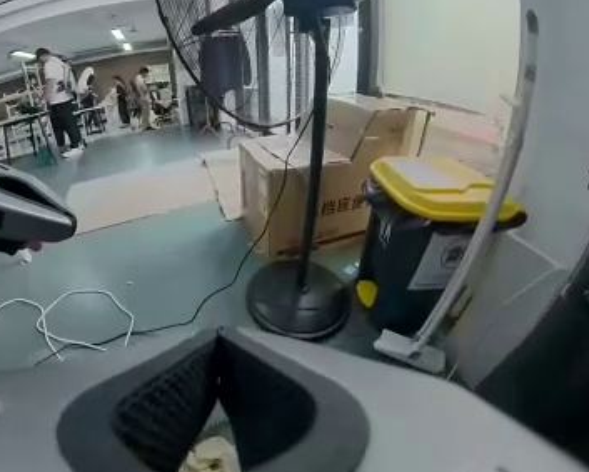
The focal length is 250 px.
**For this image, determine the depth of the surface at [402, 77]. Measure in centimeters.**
119 cm

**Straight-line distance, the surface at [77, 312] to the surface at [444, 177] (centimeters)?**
139 cm

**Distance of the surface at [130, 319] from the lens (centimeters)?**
82 cm

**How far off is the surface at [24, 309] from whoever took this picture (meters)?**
0.69 m

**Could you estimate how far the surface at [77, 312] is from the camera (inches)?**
30 in

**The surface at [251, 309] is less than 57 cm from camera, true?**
no

